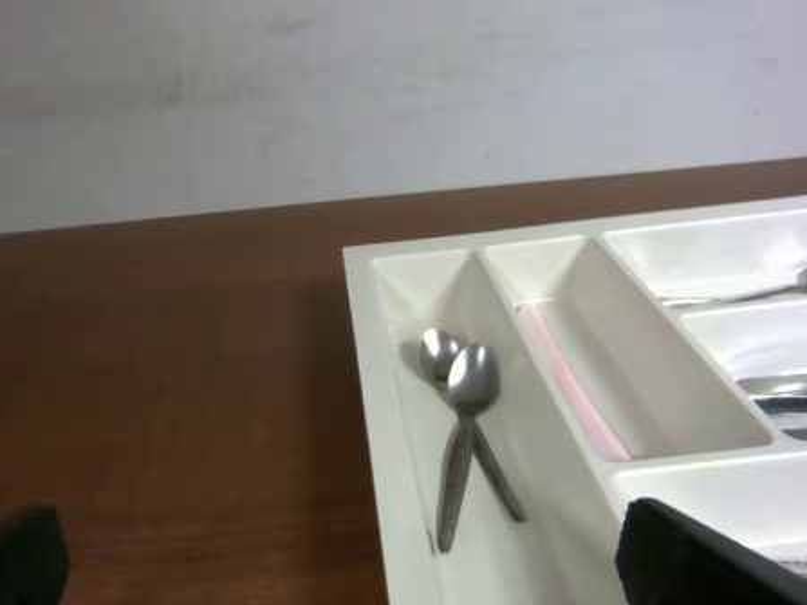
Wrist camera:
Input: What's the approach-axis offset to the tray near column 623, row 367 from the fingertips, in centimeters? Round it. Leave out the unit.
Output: 24
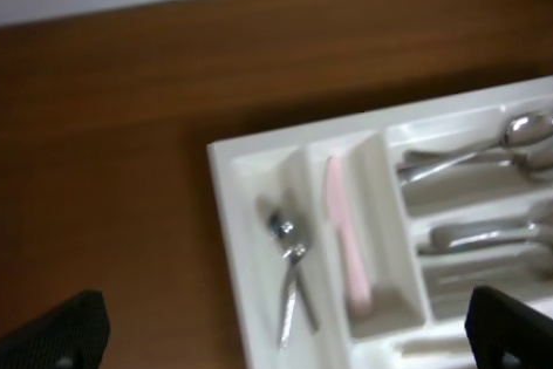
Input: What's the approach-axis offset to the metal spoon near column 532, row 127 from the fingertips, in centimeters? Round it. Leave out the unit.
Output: 33
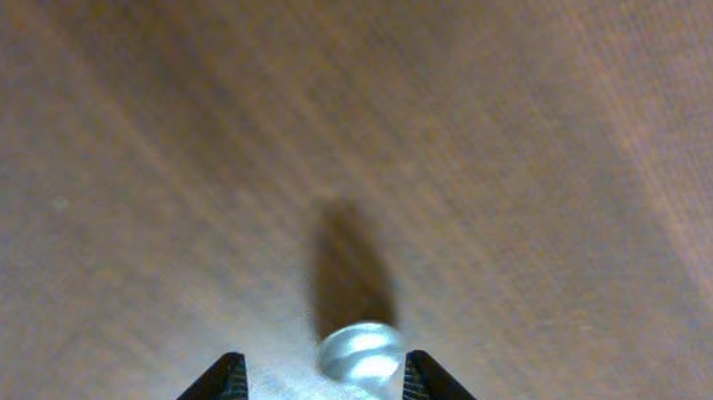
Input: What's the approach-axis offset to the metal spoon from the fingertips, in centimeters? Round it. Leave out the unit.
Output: 4
